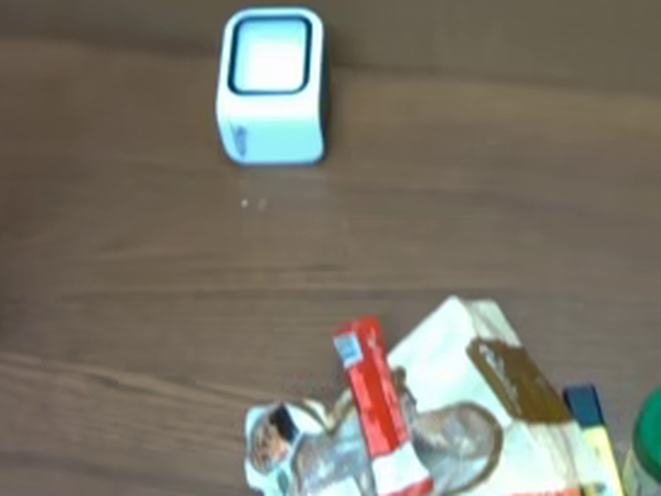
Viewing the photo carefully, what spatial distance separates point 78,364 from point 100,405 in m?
0.044

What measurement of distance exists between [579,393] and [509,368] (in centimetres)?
6.1

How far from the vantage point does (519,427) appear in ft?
1.522

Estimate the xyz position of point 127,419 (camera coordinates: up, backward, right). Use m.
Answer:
(-0.124, -0.604, -0.141)

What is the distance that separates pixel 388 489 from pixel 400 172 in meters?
0.333

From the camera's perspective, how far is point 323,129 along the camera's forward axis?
0.732m

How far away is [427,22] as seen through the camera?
753mm

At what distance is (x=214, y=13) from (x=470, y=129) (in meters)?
0.292

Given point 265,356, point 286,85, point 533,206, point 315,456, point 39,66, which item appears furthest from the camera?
point 39,66

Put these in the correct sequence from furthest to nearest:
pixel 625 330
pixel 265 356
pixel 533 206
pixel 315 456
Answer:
1. pixel 533 206
2. pixel 265 356
3. pixel 625 330
4. pixel 315 456

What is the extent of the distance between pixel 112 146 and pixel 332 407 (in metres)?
0.389

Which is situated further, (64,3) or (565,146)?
(64,3)

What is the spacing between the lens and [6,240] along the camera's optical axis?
0.740m

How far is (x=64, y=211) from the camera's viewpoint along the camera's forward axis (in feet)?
2.469

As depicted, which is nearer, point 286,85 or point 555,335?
point 555,335

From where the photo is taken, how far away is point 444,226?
0.665 meters

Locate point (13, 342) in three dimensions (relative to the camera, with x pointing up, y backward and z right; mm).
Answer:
(-74, -668, -238)

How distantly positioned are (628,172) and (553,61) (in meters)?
0.142

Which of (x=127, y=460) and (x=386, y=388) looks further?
(x=127, y=460)

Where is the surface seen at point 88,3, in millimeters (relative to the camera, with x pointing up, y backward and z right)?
(253, -887, -243)

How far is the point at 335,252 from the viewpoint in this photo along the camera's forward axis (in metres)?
0.668

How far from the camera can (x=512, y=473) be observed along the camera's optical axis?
0.467 metres

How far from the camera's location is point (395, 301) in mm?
626
